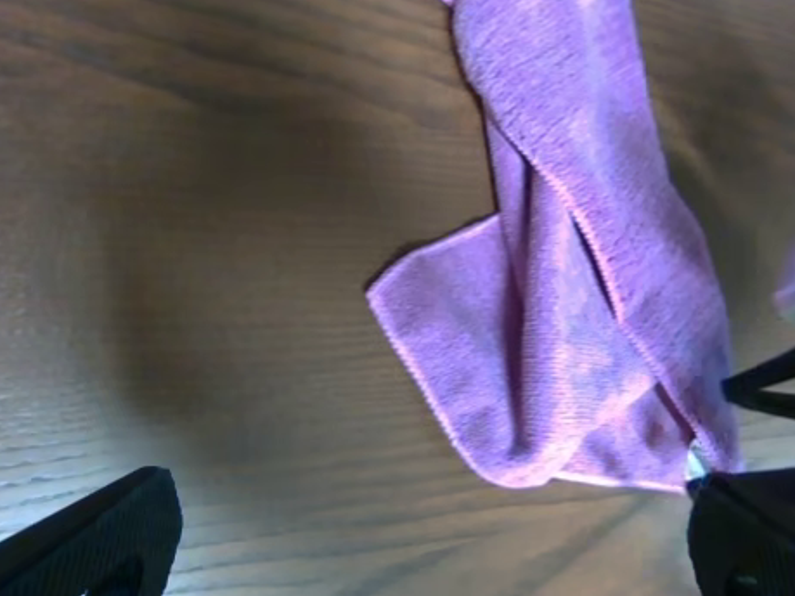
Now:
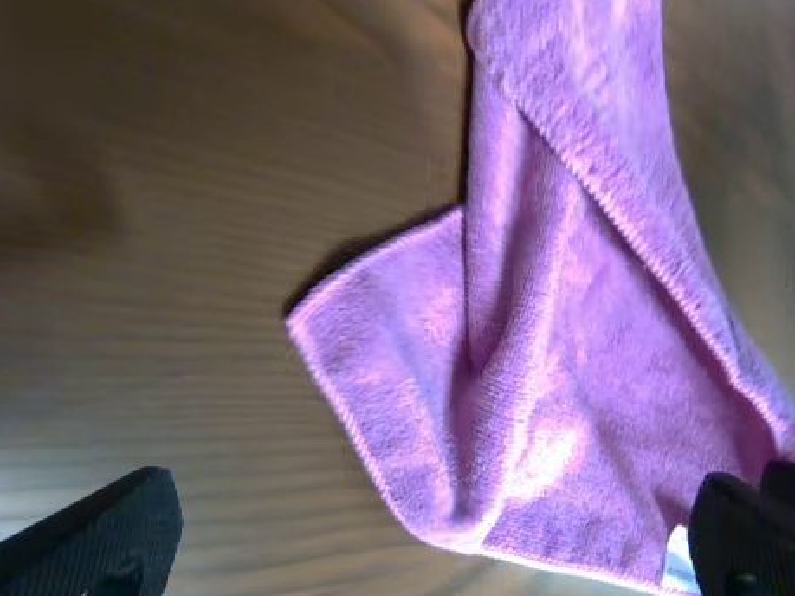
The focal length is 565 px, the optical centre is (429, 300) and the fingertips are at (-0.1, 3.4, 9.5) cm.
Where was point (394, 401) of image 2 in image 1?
[453, 353]
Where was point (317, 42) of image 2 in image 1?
[362, 126]
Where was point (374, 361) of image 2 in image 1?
[435, 321]
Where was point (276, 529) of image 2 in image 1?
[404, 489]
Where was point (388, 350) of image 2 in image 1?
[444, 312]
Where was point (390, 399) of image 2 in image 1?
[451, 352]
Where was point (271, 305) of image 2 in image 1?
[354, 286]
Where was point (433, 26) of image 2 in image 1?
[446, 91]
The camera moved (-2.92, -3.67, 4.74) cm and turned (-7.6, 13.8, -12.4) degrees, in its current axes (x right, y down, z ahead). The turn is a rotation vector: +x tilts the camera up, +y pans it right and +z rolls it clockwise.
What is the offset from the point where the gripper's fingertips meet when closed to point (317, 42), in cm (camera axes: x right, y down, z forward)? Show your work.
In image 1: (362, 126)
Lens distortion: small
Without the rotation = (362, 126) rotated by (7.6, -13.8, 12.4) degrees = (263, 1)
Shift in x = 263 - 317 = -54 px
Pixels from centre = 263 - 429 = -166 px
Depth = (focal length · move right - pixels from centre · move ahead) / shift = (565 · (-2.92) - (-166) · 4.74) / (-54) = (-1649.8 - (-786.84)) / (-54) = -862.96 / (-54) = 16.0 cm
Right of the camera = (x - centre x) · depth / focal length = (317 - 429) · 16.0 / 565 = -3.2 cm
Down from the camera = (y - centre y) · depth / focal length = (42 - 300) · 16.0 / 565 = -7.3 cm
From the fingertips = (right, down, depth) - fingertips = (-3.2, -7.3, 16.0) - (-0.1, 3.4, 9.5) = (-3.1, -10.7, 6.5) cm
Is that point where the fingertips would close? no
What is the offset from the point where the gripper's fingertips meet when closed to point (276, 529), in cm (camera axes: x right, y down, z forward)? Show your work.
In image 1: (404, 489)
Lens distortion: small
Without the rotation = (404, 489) rotated by (7.6, -13.8, 12.4) degrees = (234, 391)
Shift in y = 391 - 529 = -138 px
Pixels from centre = 391 - 300 = 91 px
Depth = (focal length · move down - pixels from centre · move ahead) / shift = (565 · (-3.67) - 91 · 4.74) / (-138) = (-2073.55 - 431.34) / (-138) = -2504.89 / (-138) = 18.2 cm
Right of the camera = (x - centre x) · depth / focal length = (276 - 429) · 18.2 / 565 = -4.9 cm
Down from the camera = (y - centre y) · depth / focal length = (529 - 300) · 18.2 / 565 = 7.4 cm
From the fingertips = (right, down, depth) - fingertips = (-4.9, 7.4, 18.2) - (-0.1, 3.4, 9.5) = (-4.8, 4.0, 8.7) cm
Is that point where the fingertips would close? no
